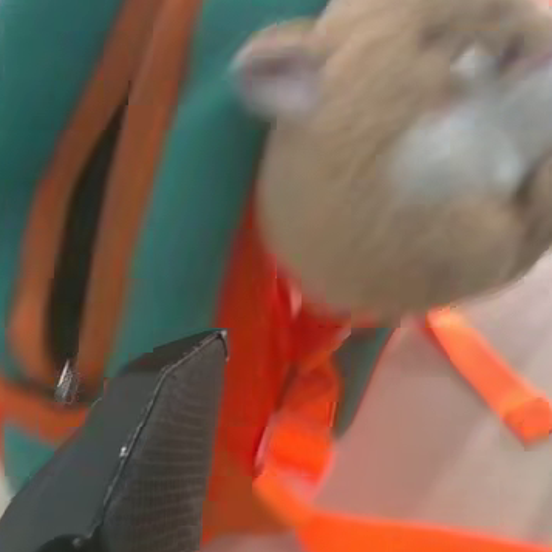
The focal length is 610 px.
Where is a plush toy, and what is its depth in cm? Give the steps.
Position in the image: (449, 124)
Opposite edges: (330, 4), (518, 276)
Apparent size = √((518 − 330)² + (276 − 4)²) = 331 px
Actual size ≈ 7.1 cm
Depth = focal length × actual size / apparent size = 610 × 7.1 / 331 = 13.1 cm
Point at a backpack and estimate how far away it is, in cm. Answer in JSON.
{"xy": [39, 180], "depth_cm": 14.9}
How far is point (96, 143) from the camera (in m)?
0.148
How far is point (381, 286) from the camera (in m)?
0.129
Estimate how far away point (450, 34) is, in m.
0.124
